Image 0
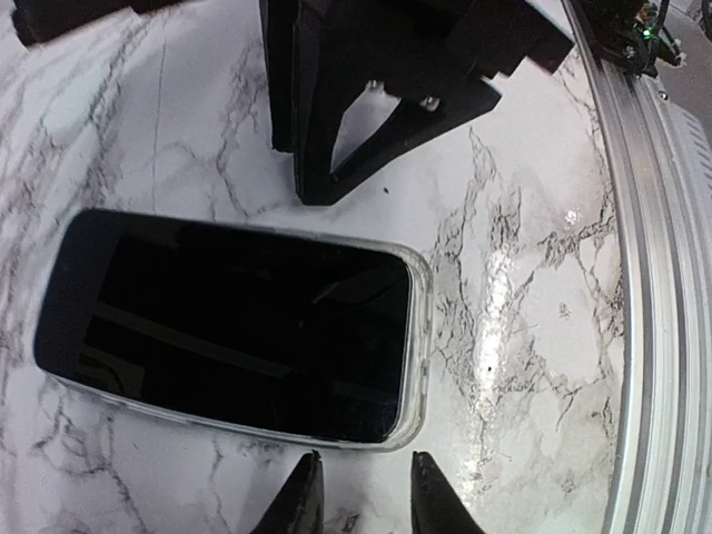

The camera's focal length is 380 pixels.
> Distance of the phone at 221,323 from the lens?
About 12 centimetres.
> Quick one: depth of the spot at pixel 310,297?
About 13 centimetres.
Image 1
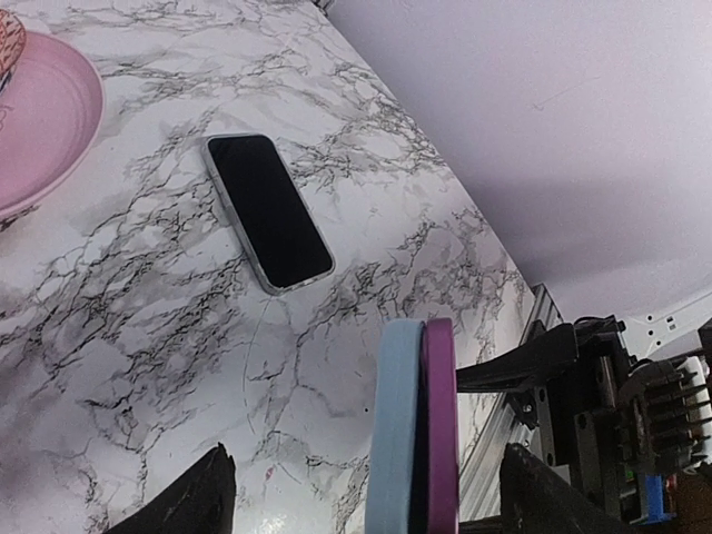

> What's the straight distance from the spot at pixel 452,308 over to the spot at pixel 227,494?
About 37 centimetres.
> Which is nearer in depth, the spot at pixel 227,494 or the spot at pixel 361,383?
The spot at pixel 227,494.
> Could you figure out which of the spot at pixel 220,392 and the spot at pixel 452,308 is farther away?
The spot at pixel 452,308.
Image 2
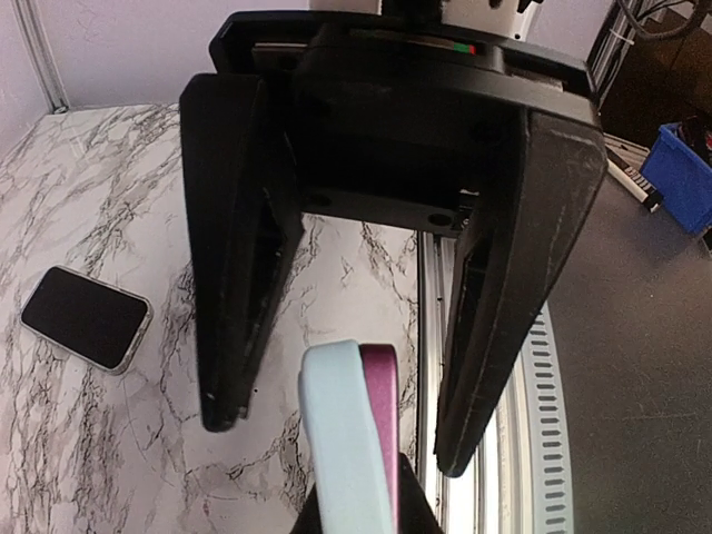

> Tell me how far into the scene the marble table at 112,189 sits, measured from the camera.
About 39 centimetres.
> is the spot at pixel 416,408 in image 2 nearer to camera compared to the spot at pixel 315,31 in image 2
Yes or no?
No.
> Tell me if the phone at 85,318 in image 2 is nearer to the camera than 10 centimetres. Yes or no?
No.
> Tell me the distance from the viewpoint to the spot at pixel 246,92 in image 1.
About 36 centimetres.
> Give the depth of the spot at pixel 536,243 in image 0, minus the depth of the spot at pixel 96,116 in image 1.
-6 centimetres.
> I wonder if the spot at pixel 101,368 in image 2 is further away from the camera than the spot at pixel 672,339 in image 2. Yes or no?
No.
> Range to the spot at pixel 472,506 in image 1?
About 32 centimetres.
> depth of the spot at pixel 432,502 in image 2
About 23 centimetres.
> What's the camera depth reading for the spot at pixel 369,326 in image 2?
About 31 centimetres.
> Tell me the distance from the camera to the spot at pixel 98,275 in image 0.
About 12 centimetres.
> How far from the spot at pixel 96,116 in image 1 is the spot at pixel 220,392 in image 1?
About 22 centimetres.
